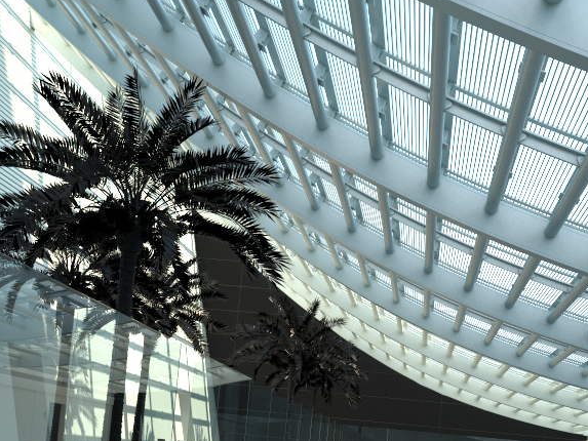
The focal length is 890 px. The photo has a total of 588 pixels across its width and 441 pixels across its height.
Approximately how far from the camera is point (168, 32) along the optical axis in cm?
1504

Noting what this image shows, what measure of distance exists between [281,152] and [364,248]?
3436 mm

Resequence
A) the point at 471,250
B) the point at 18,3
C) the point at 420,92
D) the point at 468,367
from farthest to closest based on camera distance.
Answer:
the point at 468,367 > the point at 18,3 > the point at 471,250 > the point at 420,92

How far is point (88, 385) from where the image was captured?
397 inches

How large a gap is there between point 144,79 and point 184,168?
843 cm

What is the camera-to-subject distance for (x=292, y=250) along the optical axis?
2649cm

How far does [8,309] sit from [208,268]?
3817 cm

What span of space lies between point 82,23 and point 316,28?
10.1m

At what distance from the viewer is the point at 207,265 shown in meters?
46.4

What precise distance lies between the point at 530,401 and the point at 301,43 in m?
27.4

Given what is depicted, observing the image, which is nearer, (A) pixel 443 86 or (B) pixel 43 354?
(B) pixel 43 354

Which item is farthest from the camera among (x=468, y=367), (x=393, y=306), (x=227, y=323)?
(x=227, y=323)

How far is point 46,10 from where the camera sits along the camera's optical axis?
2241cm

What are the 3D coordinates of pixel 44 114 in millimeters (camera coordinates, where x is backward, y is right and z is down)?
(-28867, -7408, -2998)

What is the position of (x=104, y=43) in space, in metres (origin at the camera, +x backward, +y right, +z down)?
(-21.15, -4.06, -3.67)

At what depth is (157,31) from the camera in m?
15.1

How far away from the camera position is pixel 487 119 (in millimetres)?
10938

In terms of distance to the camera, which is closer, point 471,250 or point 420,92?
point 420,92

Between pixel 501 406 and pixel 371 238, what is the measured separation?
24.9 meters

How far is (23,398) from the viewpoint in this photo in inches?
334

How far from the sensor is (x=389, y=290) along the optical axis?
2580cm

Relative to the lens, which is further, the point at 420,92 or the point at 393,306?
the point at 393,306

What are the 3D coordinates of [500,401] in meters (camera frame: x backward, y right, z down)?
(-36.22, 8.56, 7.35)
